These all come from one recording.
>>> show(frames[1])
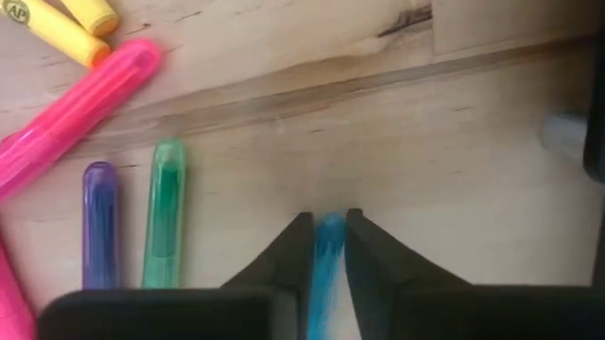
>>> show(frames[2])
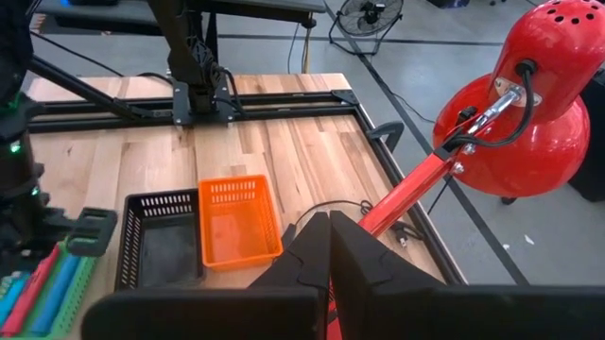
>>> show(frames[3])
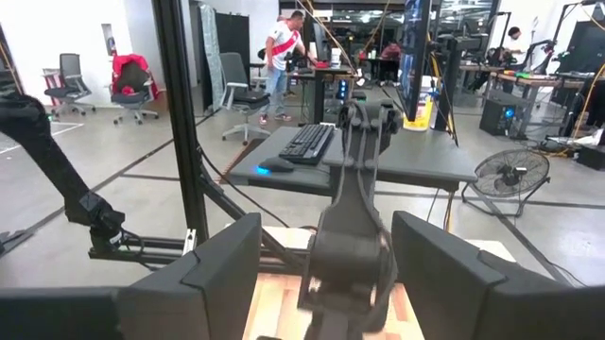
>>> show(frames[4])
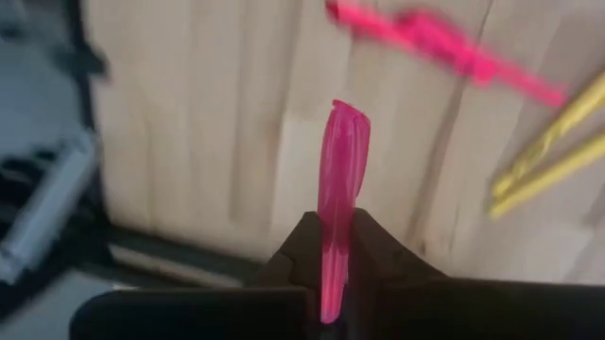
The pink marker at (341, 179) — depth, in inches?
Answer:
4 inches
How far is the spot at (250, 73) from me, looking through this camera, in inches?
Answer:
10 inches
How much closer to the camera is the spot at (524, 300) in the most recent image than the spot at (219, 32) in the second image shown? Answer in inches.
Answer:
104 inches
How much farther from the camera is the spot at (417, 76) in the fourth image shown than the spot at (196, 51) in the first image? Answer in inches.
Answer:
6 inches
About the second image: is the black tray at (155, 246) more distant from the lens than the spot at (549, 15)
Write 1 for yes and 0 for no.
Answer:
1
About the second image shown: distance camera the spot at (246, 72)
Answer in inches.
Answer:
92 inches
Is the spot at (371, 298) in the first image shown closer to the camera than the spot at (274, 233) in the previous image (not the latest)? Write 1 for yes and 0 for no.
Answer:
1
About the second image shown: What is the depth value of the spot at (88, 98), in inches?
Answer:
22 inches
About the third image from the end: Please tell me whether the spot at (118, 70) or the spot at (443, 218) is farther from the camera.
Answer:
The spot at (118, 70)
